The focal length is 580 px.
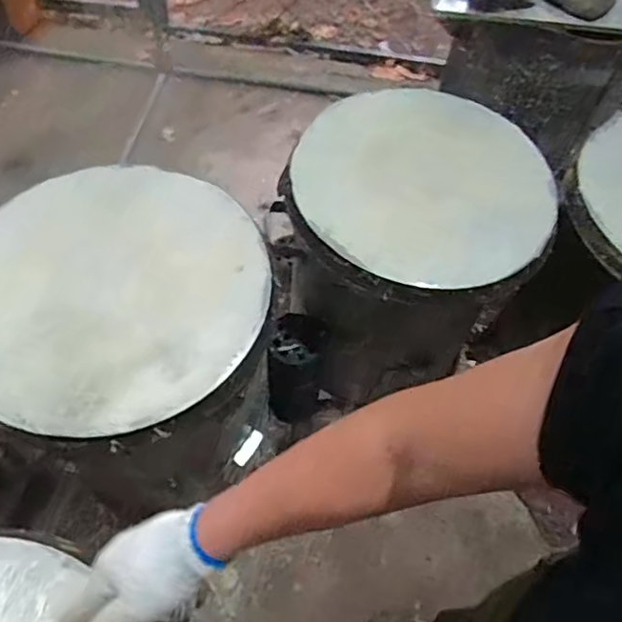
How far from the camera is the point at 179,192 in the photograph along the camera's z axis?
31.38 inches

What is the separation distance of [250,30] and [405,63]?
2.231 feet

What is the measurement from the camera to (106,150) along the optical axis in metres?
2.151

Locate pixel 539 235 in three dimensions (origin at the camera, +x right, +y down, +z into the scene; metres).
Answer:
(0.330, -0.109, 0.825)

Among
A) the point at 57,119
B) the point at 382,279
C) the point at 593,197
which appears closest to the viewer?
the point at 382,279

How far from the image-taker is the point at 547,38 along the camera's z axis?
0.965 metres

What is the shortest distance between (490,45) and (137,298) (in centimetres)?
74.3

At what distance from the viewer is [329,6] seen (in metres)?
2.631

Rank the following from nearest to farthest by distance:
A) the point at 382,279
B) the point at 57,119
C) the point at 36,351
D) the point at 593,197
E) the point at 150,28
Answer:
1. the point at 36,351
2. the point at 382,279
3. the point at 593,197
4. the point at 57,119
5. the point at 150,28

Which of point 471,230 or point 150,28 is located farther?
point 150,28

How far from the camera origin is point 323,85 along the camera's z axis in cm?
224.1

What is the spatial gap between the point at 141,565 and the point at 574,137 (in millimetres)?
1072

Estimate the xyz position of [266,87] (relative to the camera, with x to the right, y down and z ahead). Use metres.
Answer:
(-0.168, -0.839, 2.144)

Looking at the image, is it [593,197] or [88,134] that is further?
[88,134]

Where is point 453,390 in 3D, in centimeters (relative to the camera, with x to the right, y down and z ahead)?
(9.1, 5.0, 36.8)

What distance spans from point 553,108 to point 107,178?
81.4cm

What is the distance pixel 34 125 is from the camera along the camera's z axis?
208.1cm

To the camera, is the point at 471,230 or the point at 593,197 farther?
the point at 593,197

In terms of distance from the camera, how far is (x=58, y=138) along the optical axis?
210.6cm

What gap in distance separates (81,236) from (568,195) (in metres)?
0.718

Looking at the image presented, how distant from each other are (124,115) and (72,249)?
153.8cm

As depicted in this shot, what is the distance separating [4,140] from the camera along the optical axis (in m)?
2.101

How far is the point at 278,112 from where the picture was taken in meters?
2.078
